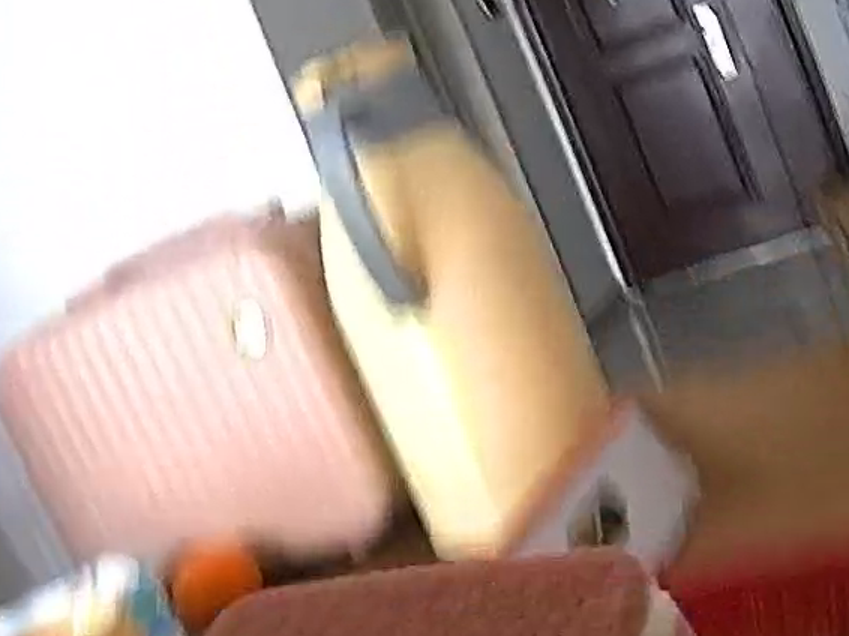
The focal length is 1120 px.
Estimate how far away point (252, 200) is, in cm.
301.0
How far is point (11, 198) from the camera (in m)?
3.219
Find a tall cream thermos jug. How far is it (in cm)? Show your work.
Location: (447, 288)
Edge pixels: (342, 332), (550, 248)
Size in the image = √((550 - 342)² + (332 - 248)²) = 224 px
Physical size ≈ 13.7 cm
Distance = focal length × physical size / size in the image = 1120 × 13.7 / 224 = 68.5 cm
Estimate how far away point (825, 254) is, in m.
4.495
